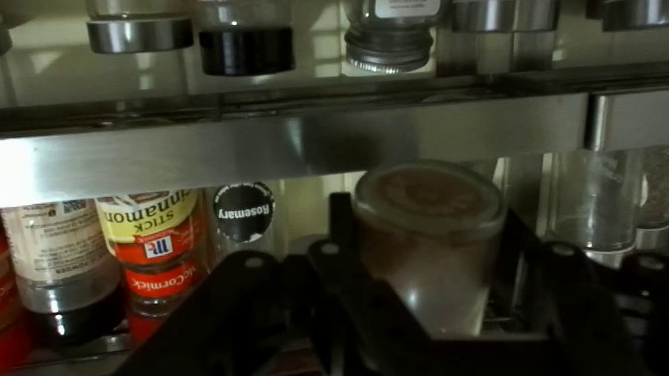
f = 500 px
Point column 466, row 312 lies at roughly 15.1 centimetres from the camera.
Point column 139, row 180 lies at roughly 18.2 centimetres from the camera.
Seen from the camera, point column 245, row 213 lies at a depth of 22.8 centimetres.
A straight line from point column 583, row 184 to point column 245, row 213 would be 17.2 centimetres long.
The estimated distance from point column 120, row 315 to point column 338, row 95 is 16.1 centimetres.
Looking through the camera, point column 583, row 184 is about 25.9 centimetres away.
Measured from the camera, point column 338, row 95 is 27.0 centimetres away.
